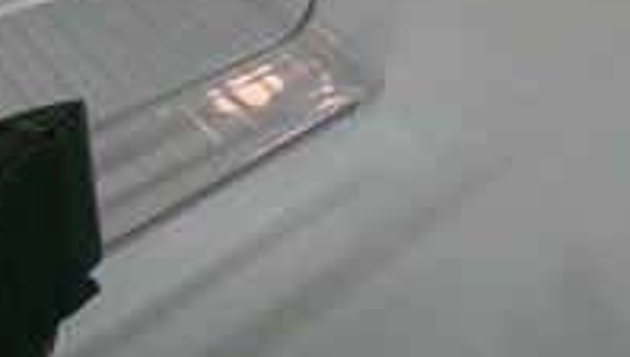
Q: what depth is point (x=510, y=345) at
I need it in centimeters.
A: 14.4
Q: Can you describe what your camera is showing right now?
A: A clear plastic item with a rounded corner and a ridged or striped area lies on a plain pale grey surface, with bright reflections on its rim. A dark green piece, probably part of the gripper, comes in from the left edge. The right side of the view is empty apart from soft shadows.
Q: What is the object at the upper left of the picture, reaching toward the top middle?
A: A clear plastic tray or container
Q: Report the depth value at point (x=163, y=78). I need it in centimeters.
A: 18.6
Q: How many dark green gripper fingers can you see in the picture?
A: One
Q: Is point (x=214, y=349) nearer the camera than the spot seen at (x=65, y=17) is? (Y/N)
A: Y
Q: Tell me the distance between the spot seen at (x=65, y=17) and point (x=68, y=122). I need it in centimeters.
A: 12.6
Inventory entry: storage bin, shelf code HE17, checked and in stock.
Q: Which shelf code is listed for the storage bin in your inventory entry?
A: HE17
